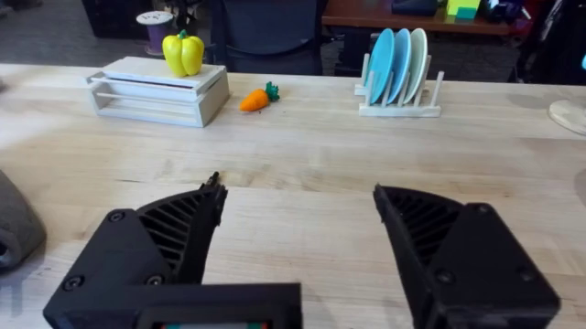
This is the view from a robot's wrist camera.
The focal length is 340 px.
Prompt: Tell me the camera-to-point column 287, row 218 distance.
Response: 14.6 inches

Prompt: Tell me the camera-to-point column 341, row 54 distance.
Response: 58.8 inches

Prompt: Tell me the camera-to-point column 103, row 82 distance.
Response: 20.1 inches

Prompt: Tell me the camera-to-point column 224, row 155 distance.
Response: 17.9 inches

